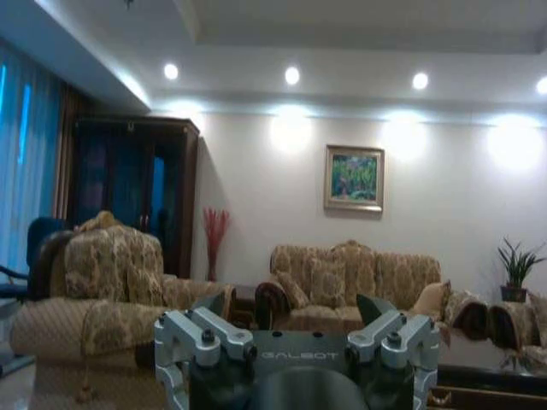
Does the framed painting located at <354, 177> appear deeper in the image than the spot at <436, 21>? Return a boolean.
True
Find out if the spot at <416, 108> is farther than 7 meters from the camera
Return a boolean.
False
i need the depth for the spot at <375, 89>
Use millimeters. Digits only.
3575
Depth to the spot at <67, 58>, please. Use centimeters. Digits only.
295.3
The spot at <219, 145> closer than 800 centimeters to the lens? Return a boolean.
True
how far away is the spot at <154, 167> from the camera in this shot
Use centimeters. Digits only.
352.5
